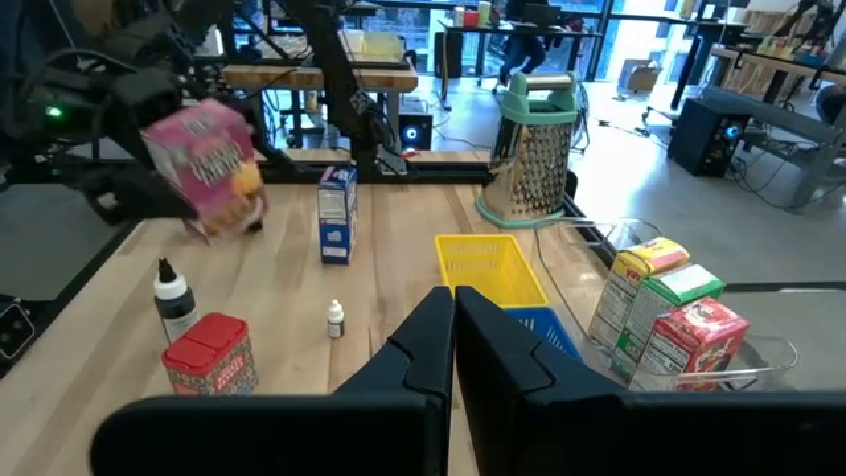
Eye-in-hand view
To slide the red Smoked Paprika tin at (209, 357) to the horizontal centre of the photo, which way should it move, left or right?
right
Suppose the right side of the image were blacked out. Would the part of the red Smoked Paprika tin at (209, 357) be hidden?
no
